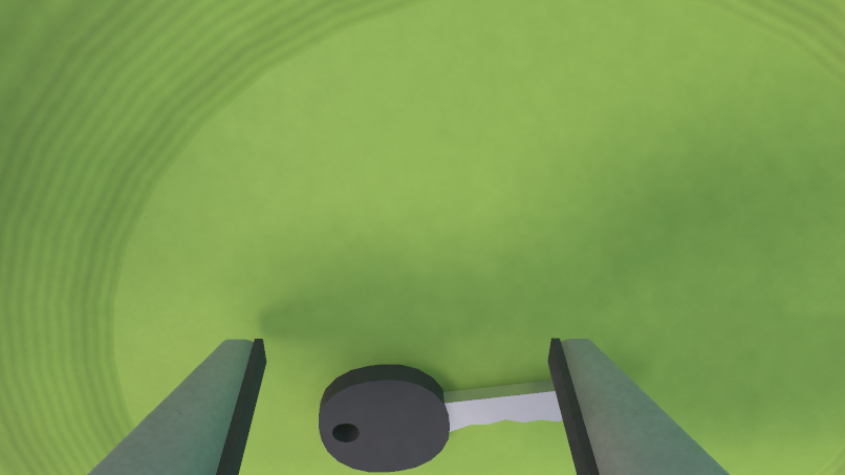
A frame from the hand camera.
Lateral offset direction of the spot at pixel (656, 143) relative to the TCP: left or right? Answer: Right, that's it.
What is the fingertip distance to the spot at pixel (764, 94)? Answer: That's about 5.2cm.
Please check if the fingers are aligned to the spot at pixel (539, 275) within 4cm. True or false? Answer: True
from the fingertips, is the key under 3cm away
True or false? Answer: True
